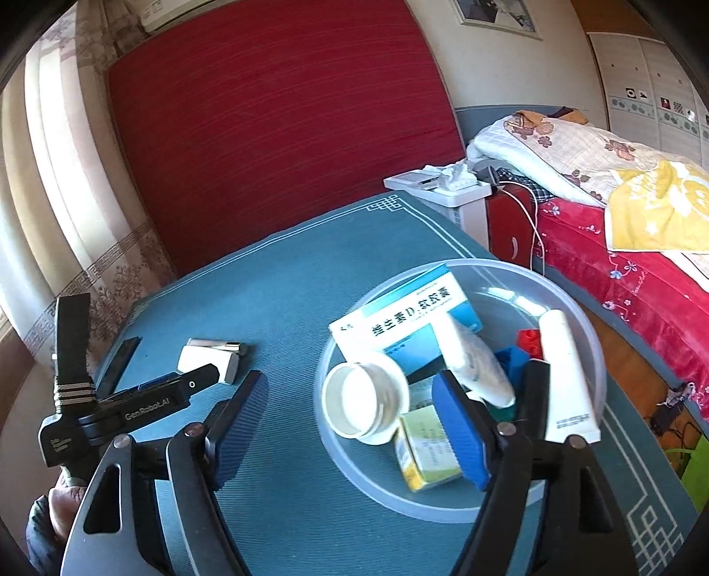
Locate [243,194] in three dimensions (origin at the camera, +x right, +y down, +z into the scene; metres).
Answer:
(-0.486, -0.507, 1.128)

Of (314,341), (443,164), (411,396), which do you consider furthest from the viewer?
(443,164)

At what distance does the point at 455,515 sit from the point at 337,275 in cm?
32.6

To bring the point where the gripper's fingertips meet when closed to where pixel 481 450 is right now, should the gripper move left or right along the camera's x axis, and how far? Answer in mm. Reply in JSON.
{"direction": "right", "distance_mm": 38}

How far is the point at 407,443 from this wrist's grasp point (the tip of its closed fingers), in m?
0.05

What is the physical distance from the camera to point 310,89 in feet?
3.25

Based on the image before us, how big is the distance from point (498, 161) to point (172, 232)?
1.71 meters

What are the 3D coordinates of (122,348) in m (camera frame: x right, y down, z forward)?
(-0.465, 0.092, 0.415)

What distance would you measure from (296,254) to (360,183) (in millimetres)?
945

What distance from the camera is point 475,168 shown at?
0.86 m

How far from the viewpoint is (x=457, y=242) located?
1.185 ft

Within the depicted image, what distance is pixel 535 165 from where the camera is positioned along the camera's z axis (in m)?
0.98

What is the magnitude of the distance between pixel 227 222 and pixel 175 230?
27.5 centimetres

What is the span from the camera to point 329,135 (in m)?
1.12

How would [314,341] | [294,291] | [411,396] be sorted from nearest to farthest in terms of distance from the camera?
1. [411,396]
2. [314,341]
3. [294,291]

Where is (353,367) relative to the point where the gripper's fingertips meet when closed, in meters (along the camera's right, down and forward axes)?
(0.002, 0.006, 0.049)

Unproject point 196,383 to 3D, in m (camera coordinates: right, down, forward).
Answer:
(-0.124, 0.065, 0.193)

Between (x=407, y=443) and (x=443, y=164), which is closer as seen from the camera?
(x=407, y=443)

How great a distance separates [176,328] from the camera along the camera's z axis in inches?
16.42

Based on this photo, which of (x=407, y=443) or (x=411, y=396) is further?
(x=411, y=396)

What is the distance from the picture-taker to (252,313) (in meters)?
0.38

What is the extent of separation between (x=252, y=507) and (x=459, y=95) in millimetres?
2097

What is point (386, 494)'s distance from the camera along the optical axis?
0.418 feet

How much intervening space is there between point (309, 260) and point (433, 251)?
0.20 m

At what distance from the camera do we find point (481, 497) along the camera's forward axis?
0.12 metres

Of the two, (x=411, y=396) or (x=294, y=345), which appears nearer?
(x=411, y=396)

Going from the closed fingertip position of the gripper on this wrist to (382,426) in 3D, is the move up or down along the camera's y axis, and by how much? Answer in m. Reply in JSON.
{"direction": "down", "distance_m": 0.040}
